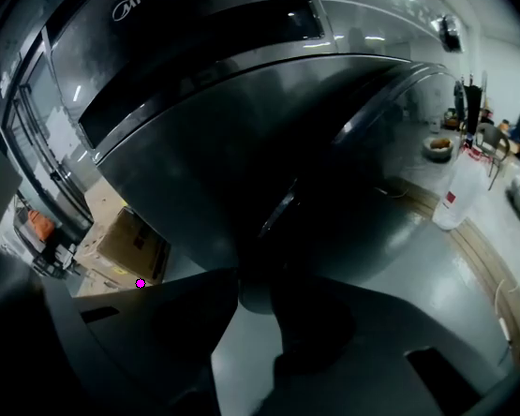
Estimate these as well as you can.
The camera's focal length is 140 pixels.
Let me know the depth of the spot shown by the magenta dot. Maybe 0.695m.
